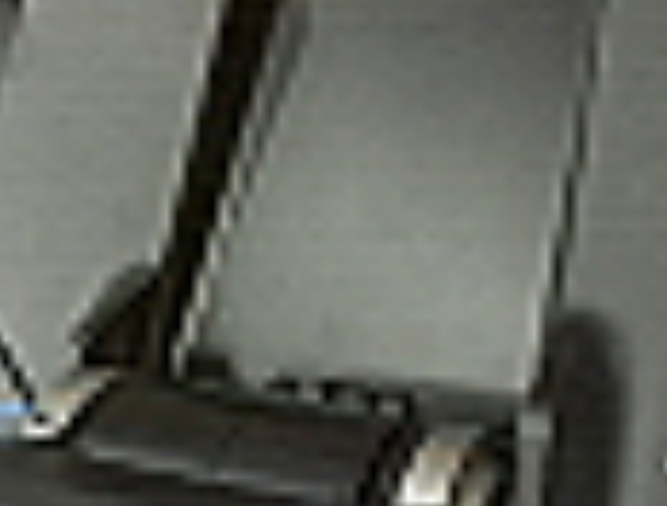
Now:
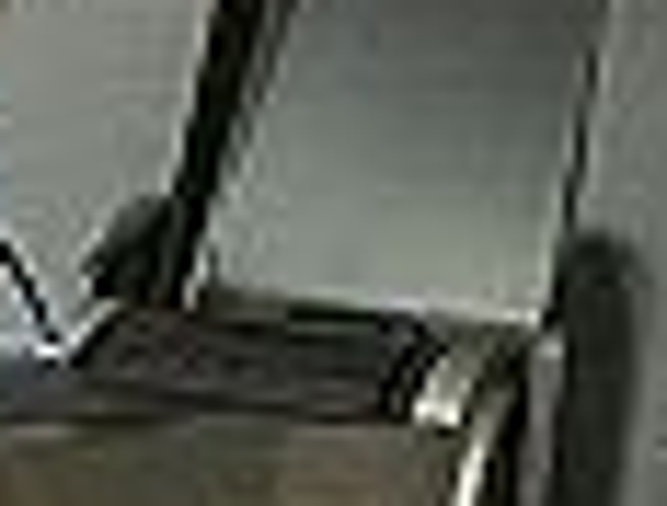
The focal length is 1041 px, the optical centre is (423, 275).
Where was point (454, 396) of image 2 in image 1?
[442, 473]
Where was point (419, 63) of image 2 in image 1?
[409, 133]
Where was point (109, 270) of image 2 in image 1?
[97, 339]
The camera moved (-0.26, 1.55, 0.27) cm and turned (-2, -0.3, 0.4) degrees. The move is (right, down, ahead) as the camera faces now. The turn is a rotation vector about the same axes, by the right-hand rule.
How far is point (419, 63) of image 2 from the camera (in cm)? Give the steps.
Match in image 1: (409, 133)
Lens distortion: small
With the camera's turn undone = (409, 133) rotated by (2, 0.3, -0.4) degrees = (413, 96)
Shift in y = 96 − 63 = 33 px
Pixels from centre = 96 − 275 = -179 px
Depth = (focal length × move down − pixels from centre × move ahead) / shift = (1041 × 1.55 − (-179) × 0.27) / 33 = (1613.55 − (-48.33)) / 33 = 1661.88 / 33 = 50.4 cm
